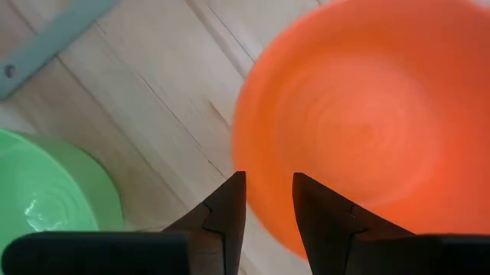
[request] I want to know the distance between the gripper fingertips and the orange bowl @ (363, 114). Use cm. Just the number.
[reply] 8.1
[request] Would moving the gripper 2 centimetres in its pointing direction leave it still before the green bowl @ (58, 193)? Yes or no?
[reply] yes
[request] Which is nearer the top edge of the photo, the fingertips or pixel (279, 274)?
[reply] the fingertips
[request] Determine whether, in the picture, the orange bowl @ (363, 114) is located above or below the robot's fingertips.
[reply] above
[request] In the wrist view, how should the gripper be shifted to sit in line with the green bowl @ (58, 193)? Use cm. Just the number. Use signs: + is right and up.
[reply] (-12.8, -3.0)
